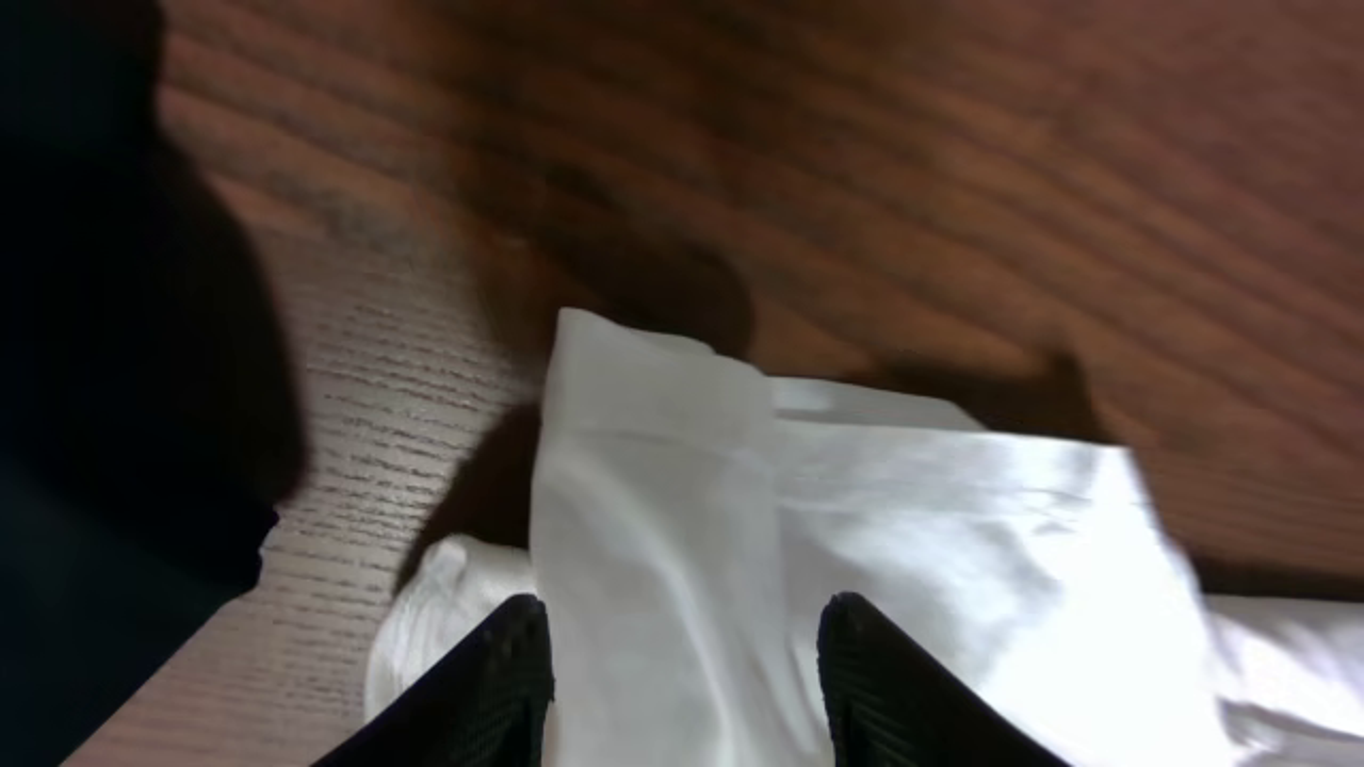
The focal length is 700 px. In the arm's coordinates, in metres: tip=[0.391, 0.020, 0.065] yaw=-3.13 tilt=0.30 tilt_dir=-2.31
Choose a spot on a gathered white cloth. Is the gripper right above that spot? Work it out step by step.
Gathered white cloth: at (1088, 650)
Where the gripper would land: (638, 512)
Offset right in the image ≈ 0.112 m
Offset up in the image ≈ -0.048 m
Image right, in the arm's axes = (cos(yaw), sin(yaw)) = (cos(-3.13), sin(-3.13)) = (-1.000, -0.012)
Image up, in the arm's axes = (-sin(yaw), cos(yaw)) = (0.012, -1.000)
Move = offset right * image right + offset up * image up = 0.112 * (-1.000, -0.012) + (-0.048) * (0.012, -1.000) = (-0.113, 0.047) m
Target = tip + move = (0.391, 0.020) + (-0.113, 0.047) = (0.278, 0.067) m
Distance to move = sqrt((-0.113)^2 + 0.047^2) = 0.122 m
Lined up (within 0.02 m)? 0.122 >= 0.02, so no
